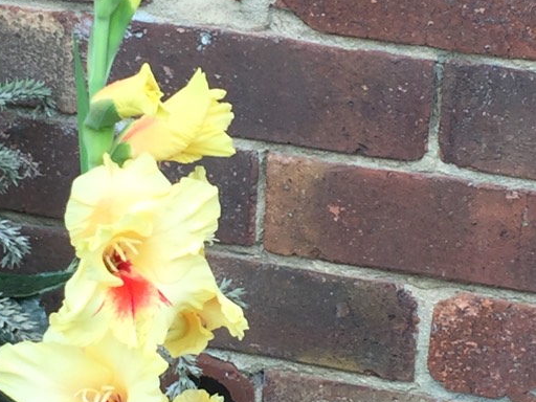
How long would the red brick at <307, 105> be if I held it up to a ruler, in inches?
approximately 8 in
which one is more distant the yellow flower tip at <185, 126> or the red brick at <307, 105>
the red brick
